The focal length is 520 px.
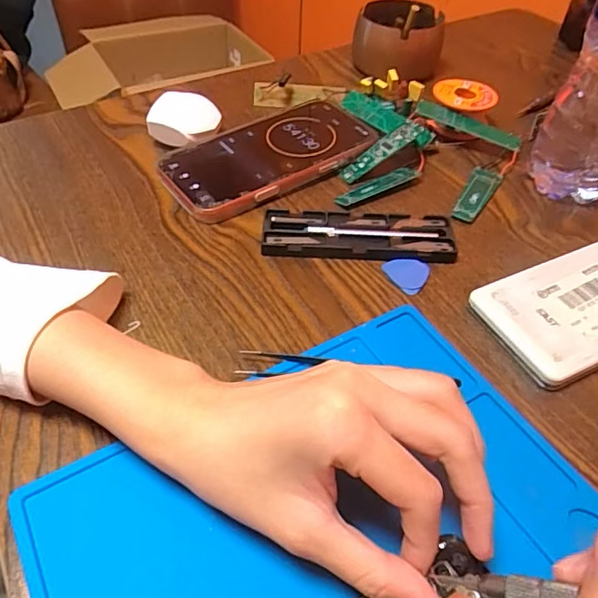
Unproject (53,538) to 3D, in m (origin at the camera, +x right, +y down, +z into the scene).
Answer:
(-0.104, 0.101, 0.221)

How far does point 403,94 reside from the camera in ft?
1.469

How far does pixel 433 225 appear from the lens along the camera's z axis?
357 millimetres

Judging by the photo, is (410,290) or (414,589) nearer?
(414,589)

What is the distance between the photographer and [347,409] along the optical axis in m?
0.178

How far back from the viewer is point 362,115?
447 millimetres

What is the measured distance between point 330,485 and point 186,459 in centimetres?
5.9

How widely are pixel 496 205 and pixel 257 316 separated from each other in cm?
20.4

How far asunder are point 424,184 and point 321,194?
0.267ft

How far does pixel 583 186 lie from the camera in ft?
1.260

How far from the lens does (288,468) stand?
18.7cm

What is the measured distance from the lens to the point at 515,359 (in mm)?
294

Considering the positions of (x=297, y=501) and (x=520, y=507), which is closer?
(x=297, y=501)

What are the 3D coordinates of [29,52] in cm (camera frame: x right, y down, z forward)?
(-59.2, -54.2, 115.3)

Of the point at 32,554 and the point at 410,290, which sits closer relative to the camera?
the point at 32,554

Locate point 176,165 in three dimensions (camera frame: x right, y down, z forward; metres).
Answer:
(-0.091, -0.099, 0.390)

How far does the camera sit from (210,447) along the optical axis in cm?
20.4

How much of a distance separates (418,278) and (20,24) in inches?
45.09

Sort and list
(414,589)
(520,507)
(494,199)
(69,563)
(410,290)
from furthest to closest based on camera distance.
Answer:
(494,199) → (410,290) → (520,507) → (69,563) → (414,589)

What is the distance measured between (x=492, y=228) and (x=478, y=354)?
11.6 centimetres

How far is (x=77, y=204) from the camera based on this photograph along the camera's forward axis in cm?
37.1

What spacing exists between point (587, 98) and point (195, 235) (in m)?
0.282

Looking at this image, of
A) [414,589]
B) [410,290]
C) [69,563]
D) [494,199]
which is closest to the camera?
[414,589]
